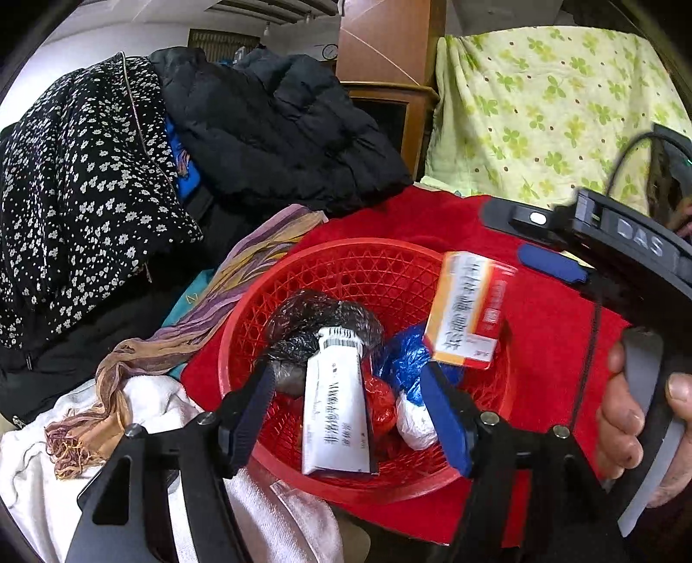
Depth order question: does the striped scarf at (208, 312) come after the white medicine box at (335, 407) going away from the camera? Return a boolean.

True

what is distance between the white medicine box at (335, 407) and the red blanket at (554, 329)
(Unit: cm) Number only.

46.1

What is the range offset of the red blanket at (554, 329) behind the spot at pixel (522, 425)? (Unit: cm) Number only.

13.9

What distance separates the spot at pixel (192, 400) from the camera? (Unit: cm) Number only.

28.5

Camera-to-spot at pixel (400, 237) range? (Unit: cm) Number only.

54.3

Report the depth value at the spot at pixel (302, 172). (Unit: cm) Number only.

42.8

